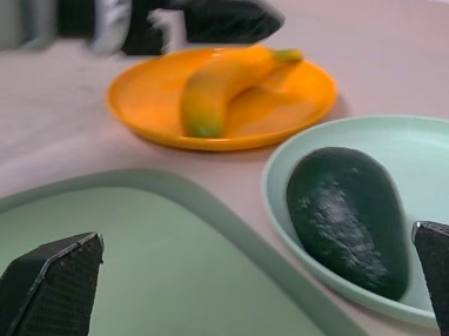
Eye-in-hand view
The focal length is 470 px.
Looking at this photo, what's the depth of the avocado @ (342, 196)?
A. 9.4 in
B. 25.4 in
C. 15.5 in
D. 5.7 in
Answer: A. 9.4 in
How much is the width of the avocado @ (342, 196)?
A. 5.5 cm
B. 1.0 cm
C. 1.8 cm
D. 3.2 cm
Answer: A. 5.5 cm
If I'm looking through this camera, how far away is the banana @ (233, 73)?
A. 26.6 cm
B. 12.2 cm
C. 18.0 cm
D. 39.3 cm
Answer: D. 39.3 cm
